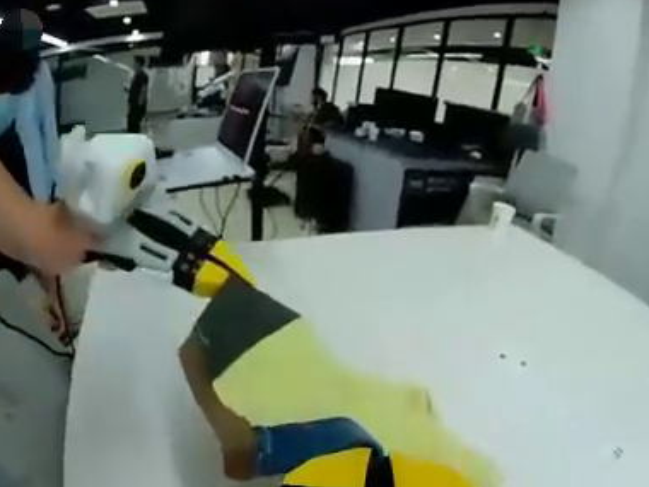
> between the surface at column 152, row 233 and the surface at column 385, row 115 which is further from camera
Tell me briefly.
It would be the surface at column 385, row 115.
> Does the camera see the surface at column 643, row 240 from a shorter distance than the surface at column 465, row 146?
Yes.
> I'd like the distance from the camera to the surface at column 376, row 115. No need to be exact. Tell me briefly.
Estimated at 2.9 m.
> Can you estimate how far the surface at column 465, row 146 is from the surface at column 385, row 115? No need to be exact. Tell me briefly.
roughly 0.7 m
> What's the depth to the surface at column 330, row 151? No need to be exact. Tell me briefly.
The camera is 3.1 m from the surface at column 330, row 151.
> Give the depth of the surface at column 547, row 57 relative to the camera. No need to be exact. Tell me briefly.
Somewhere near 2.8 m.
